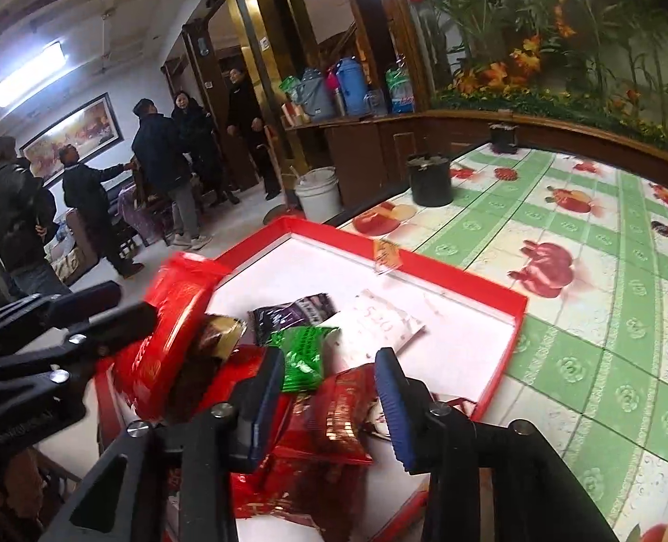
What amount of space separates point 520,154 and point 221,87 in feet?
11.933

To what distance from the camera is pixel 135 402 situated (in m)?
0.132

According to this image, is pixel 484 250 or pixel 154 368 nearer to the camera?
pixel 154 368

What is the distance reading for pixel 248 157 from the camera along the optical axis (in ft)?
11.436

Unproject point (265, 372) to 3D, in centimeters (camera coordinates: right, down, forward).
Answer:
(-2.3, 3.5, 9.3)

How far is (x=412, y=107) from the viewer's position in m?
1.240

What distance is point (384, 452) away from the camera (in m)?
0.128

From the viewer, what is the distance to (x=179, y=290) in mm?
159

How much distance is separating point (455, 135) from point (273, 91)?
4.452 feet

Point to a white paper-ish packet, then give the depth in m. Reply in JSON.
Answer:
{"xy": [376, 322], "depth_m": 0.179}

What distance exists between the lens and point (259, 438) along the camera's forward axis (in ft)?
0.222

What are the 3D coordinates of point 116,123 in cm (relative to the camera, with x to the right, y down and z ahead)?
(-336.1, -235.0, 313.9)

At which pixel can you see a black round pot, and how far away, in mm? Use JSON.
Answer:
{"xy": [429, 180], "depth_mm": 329}

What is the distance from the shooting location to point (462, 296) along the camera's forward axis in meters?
0.197

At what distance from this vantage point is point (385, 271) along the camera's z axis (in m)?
0.241

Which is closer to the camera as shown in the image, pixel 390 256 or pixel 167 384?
pixel 167 384

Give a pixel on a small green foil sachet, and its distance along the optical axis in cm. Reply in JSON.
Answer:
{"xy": [303, 356], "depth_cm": 15.4}

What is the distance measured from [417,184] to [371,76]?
4.347 ft

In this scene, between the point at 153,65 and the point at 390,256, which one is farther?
the point at 153,65

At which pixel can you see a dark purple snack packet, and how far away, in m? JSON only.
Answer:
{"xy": [296, 316], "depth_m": 0.194}

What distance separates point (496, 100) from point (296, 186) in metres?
1.378

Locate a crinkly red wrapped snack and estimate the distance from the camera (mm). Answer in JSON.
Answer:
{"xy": [337, 417], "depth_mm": 117}
